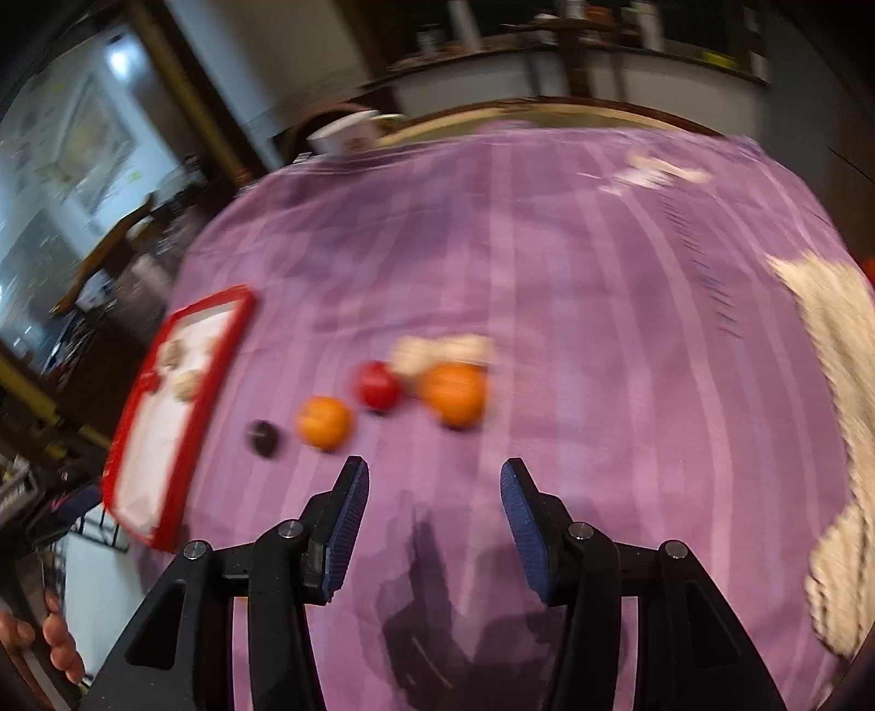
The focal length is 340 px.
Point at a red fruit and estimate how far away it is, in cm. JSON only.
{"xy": [381, 391], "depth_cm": 20.1}
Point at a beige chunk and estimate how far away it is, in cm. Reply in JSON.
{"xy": [186, 383], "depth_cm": 28.8}
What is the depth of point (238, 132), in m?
1.162
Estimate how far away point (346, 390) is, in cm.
23.6
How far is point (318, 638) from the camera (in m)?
0.147
